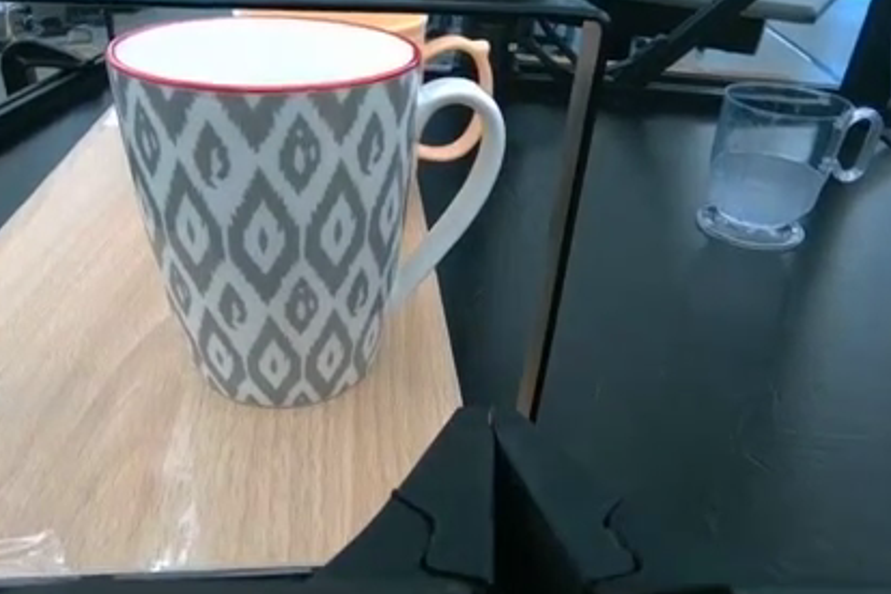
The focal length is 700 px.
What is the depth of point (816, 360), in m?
0.345
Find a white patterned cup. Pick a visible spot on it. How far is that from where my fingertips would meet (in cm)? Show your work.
Where the fingertips would meet: pixel (489, 445), depth ≈ 11.0 cm
White patterned cup: pixel (291, 209), depth ≈ 18.1 cm
Ahead = object depth - fingertip depth = 18.1 - 11.0 = 7.1 cm
Right of the fingertips ≈ -4.5 cm
Down from the fingertips ≈ -4.8 cm
Straight-line distance = √(ahead² + right² + down²) = √(7.1² + (-4.5)² + (-4.8)²) = 9.7 cm
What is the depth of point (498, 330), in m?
0.353
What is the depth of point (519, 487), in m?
0.081
